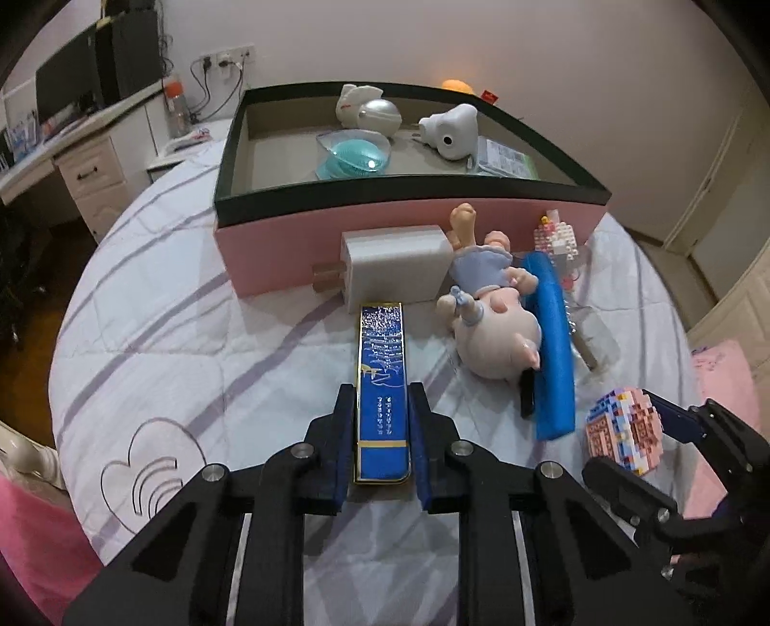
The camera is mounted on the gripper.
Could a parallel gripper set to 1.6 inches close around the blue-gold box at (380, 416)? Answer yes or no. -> Yes.
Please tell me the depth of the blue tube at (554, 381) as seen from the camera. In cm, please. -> 10.5 centimetres.
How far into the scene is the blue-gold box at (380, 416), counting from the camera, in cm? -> 10.7 centimetres.
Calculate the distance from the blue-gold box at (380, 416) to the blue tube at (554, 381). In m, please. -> 0.073 metres.
